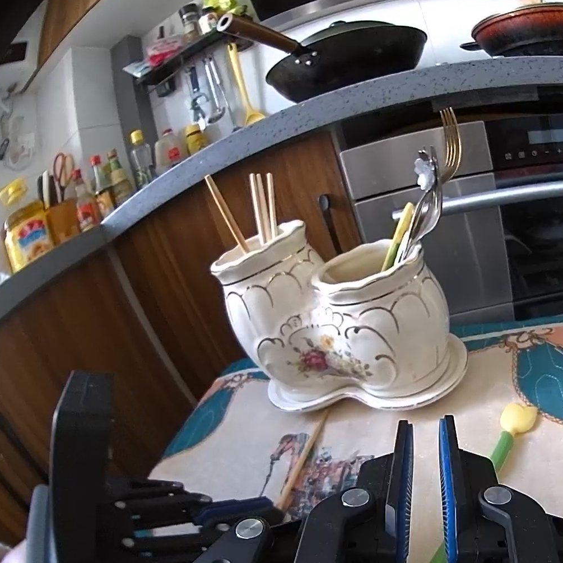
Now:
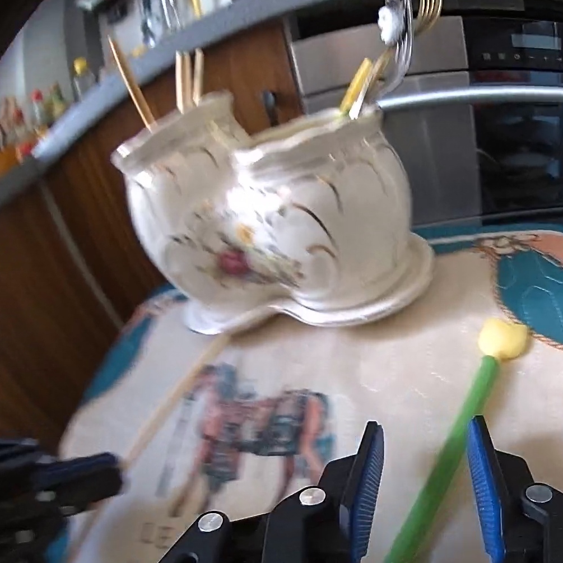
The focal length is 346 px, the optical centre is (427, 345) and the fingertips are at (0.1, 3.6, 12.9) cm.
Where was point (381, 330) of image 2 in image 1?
[427, 413]
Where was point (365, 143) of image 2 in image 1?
[413, 278]
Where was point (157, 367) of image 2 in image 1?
[239, 431]
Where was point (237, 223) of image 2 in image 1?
[321, 334]
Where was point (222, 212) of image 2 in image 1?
[309, 325]
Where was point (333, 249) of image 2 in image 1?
[392, 356]
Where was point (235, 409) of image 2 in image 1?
[315, 468]
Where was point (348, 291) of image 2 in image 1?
[403, 384]
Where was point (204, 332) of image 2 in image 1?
[285, 408]
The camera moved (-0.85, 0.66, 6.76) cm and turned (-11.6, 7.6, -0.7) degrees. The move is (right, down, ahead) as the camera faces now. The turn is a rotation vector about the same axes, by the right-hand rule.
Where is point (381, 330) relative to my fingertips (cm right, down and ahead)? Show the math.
In image 1: (427, 413)
Lens distortion: too large to triangulate
Depth by eye ≈ 20.0 cm
Right of the camera = (x - centre x) * depth / focal length = (381 - 427) * 20.0 / 346 = -2.7 cm
Down from the camera = (y - centre y) * depth / focal length = (330 - 345) * 20.0 / 346 = -0.9 cm
From the fingertips = (right, down, depth) - fingertips = (-2.7, -0.9, 20.0) - (0.1, 3.6, 12.9) = (-2.8, -4.5, 7.1) cm
Between the fingers? no
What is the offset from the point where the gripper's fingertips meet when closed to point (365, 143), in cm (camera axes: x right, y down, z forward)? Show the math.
In image 1: (413, 278)
Lens distortion: too large to triangulate
Depth by eye ≈ 13.6 cm
Right of the camera ≈ -2.8 cm
Down from the camera ≈ -9.2 cm
From the fingertips = (right, down, depth) - fingertips = (-2.8, -9.2, 13.6) - (0.1, 3.6, 12.9) = (-2.9, -12.8, 0.7) cm
Between the fingers? no
